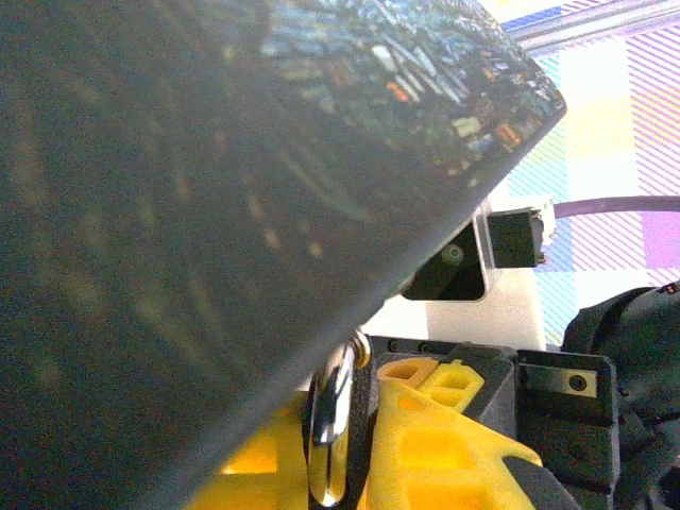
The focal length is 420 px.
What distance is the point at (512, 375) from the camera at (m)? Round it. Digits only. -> 0.14
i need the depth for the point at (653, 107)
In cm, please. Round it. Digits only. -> 60
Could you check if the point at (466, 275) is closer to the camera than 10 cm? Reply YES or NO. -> NO
